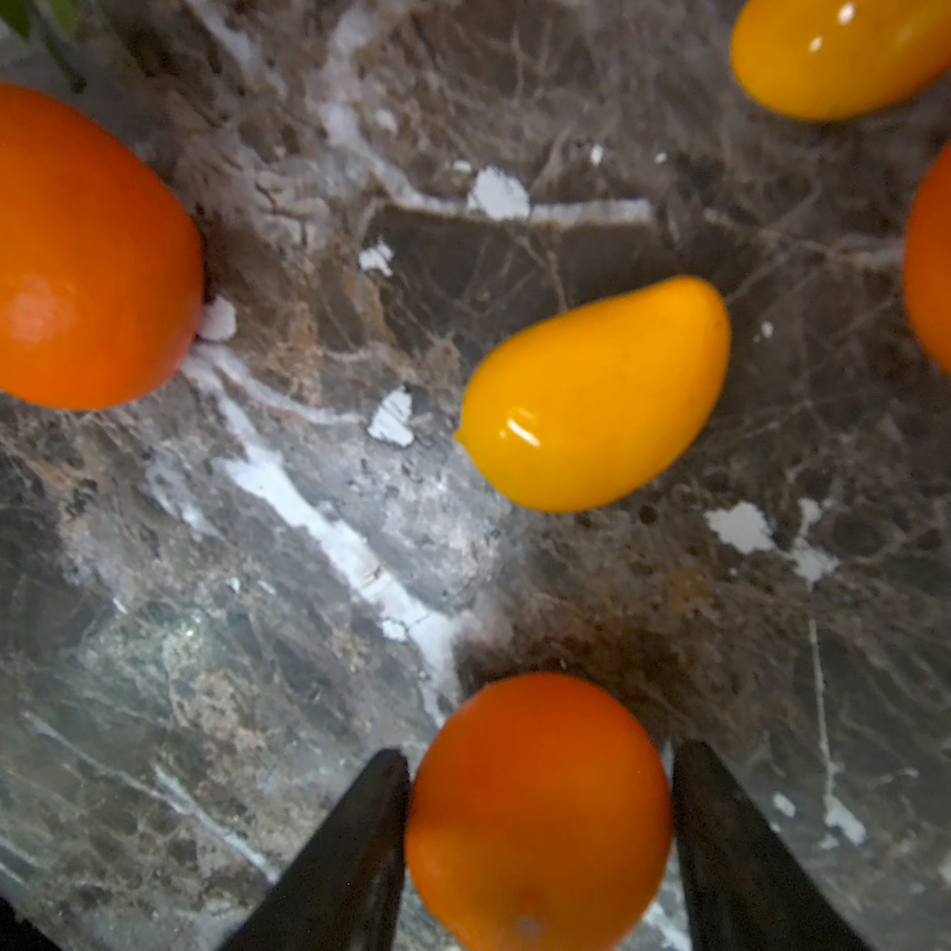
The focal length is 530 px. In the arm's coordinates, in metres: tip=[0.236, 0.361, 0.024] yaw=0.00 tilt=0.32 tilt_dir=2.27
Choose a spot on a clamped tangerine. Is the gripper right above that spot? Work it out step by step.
Clamped tangerine: at (538, 824)
Spot straight below the gripper: (537, 775)
Offset right in the image ~ 0.004 m
Offset up in the image ~ 0.007 m (measured parallel to the ground, though from here the point appears below the landing spot)
Image right, in the arm's axes = (cos(yaw), sin(yaw)) = (cos(0.00), sin(0.00)) = (1.000, 0.000)
Image up, in the arm's axes = (-sin(yaw), cos(yaw)) = (0.000, 1.000)
Move = offset right * image right + offset up * image up = 0.004 * (1.000, 0.000) + 0.007 * (0.000, 1.000) = (0.004, 0.007) m
New position = tip + move = (0.236, 0.361) + (0.004, 0.007) = (0.240, 0.368) m
Distance to move = sqrt(0.004**2 + 0.007**2) = 0.008 m
Lined up (within 0.02 m)? 0.008 < 0.02, so yes
